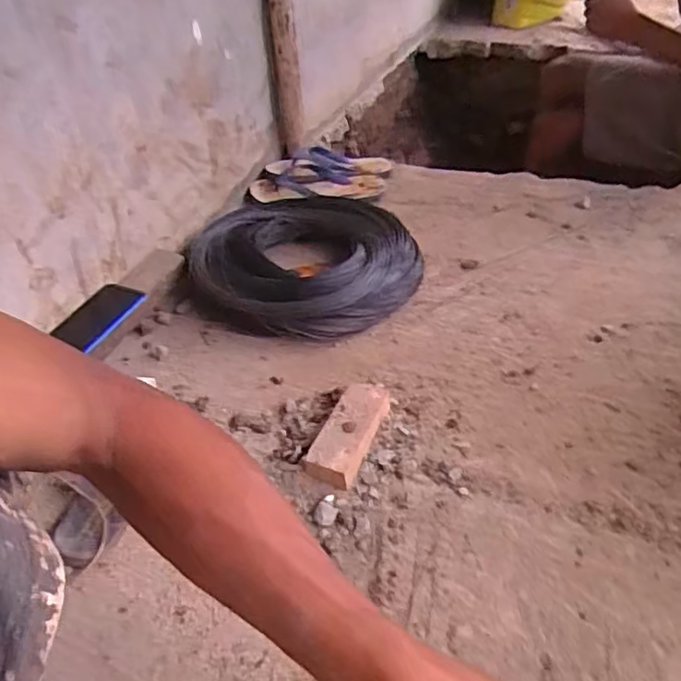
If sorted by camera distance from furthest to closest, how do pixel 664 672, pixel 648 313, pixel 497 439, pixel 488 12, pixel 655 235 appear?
1. pixel 488 12
2. pixel 655 235
3. pixel 648 313
4. pixel 497 439
5. pixel 664 672

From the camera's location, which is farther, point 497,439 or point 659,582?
point 497,439

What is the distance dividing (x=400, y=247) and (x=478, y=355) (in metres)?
0.227

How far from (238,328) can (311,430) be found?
0.217 m

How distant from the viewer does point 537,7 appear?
1753mm

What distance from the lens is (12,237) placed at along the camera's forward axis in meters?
0.721

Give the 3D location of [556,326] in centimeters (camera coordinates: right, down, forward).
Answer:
(31.2, -2.1, 87.8)

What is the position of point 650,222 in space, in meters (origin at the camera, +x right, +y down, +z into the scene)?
(0.535, -0.203, 1.053)

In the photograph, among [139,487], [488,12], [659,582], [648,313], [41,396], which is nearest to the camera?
[41,396]

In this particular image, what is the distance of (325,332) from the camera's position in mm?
870

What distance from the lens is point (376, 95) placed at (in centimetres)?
158.8

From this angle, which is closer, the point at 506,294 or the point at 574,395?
the point at 574,395

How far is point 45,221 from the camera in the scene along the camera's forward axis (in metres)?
0.753

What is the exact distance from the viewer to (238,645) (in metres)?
0.581

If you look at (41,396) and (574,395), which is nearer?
(41,396)

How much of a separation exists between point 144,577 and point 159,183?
1.879ft

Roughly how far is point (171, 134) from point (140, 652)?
69.6 centimetres

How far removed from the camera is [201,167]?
1.010 meters

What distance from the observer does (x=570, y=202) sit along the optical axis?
1.106 m

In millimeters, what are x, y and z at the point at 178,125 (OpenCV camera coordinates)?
(-245, -324, 921)

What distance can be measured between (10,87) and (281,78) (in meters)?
0.509

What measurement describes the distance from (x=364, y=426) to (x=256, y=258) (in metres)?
0.324

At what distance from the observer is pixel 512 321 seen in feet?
2.944
